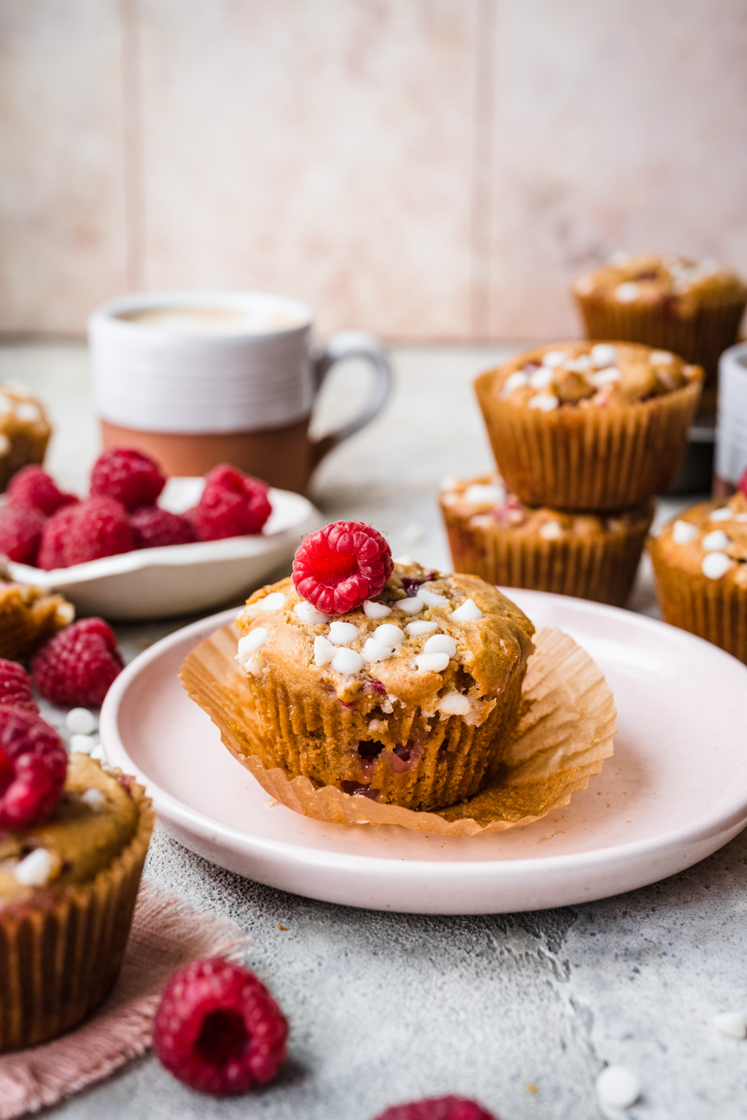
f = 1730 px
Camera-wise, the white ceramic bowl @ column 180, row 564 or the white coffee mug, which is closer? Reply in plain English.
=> Going with the white ceramic bowl.
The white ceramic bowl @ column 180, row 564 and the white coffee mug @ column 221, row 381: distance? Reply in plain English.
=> They're about 0.11 meters apart.
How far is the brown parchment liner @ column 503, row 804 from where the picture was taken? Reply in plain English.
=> About 0.44 meters from the camera.
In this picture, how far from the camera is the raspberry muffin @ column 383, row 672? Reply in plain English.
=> 0.42 meters.
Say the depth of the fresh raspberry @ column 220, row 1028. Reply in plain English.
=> 0.37 meters.
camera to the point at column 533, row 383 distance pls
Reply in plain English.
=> The camera is 0.57 meters from the point at column 533, row 383.
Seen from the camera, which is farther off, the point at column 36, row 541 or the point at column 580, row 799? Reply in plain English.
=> It would be the point at column 36, row 541.
